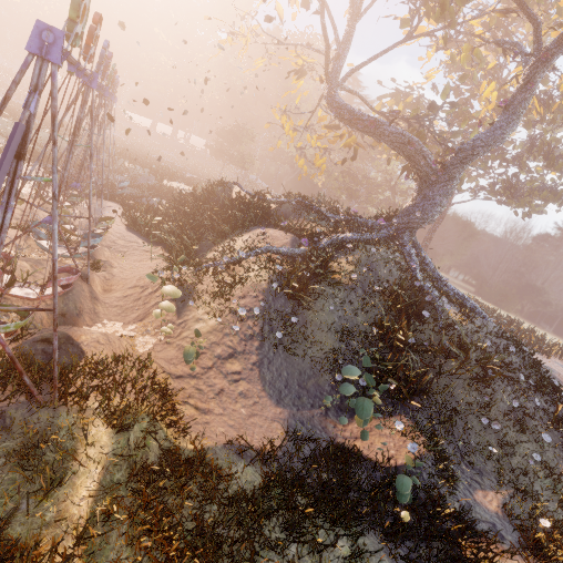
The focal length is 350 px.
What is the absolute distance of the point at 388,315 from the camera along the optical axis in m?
13.2

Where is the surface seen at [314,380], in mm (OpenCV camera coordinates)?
(1008, 3160, 11837)

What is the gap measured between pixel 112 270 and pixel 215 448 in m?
8.69

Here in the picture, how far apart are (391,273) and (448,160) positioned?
6.85 meters

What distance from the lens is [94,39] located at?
7806 millimetres

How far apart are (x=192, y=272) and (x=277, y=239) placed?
482 cm

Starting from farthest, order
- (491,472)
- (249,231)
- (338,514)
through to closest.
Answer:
(249,231) > (491,472) > (338,514)

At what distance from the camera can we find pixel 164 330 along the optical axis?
1030 centimetres

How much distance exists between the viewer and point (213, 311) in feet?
39.4

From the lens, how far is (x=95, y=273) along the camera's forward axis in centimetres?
1311

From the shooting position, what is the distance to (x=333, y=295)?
46.4 feet

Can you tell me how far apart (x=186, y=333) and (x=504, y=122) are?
16.9 metres

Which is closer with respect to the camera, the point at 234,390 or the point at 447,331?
the point at 234,390

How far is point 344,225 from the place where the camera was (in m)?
19.2

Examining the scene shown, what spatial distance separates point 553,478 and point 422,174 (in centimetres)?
1334

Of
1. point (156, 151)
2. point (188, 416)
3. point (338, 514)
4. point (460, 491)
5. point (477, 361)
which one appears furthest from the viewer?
point (156, 151)

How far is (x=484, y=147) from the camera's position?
1675cm

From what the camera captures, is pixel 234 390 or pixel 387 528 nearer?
pixel 387 528

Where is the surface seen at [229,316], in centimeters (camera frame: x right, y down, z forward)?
(-177, 114, 1198)

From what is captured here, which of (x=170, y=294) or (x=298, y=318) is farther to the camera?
(x=298, y=318)

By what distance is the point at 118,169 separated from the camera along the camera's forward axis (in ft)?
104

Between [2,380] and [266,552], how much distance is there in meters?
5.67

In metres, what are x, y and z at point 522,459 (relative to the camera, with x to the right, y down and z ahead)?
(7.03, 5.17, 11.41)
